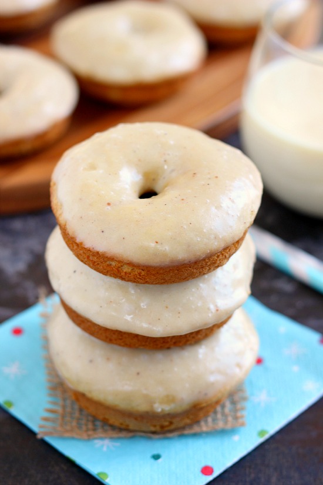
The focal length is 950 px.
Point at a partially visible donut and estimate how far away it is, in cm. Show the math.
Pixel: (151, 374)
Opposite edges: (60, 375), (250, 368)
Span in the image = sqrt((250 - 60)^2 + (375 - 368)^2) = 190 px
Physical span ≈ 7.7 cm
Distance from the camera = focal length * physical span / span in the image = 950 * 7.7 / 190 = 38.5 cm
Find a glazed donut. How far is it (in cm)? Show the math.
Pixel: (147, 301)
Opposite edges: (54, 289), (241, 303)
Span in the image = sqrt((241 - 54)^2 + (303 - 289)^2) = 188 px
Physical span ≈ 7.2 cm
Distance from the camera = focal length * physical span / span in the image = 950 * 7.2 / 188 = 36.4 cm
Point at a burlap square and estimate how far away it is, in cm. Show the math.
Pixel: (92, 427)
Opposite edges: (46, 407), (244, 421)
Span in the image = sqrt((244 - 46)^2 + (421 - 407)^2) = 198 px
Physical span ≈ 8.2 cm
Distance from the camera = focal length * physical span / span in the image = 950 * 8.2 / 198 = 39.3 cm
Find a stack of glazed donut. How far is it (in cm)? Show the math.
Pixel: (151, 273)
Opposite edges: (149, 430), (156, 122)
Span in the image = sqrt((156 - 149)^2 + (430 - 122)^2) = 308 px
Physical span ≈ 11.8 cm
Distance from the camera = focal length * physical span / span in the image = 950 * 11.8 / 308 = 36.4 cm
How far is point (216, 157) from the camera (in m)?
0.370
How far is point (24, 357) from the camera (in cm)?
41.9
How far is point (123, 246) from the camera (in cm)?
34.1
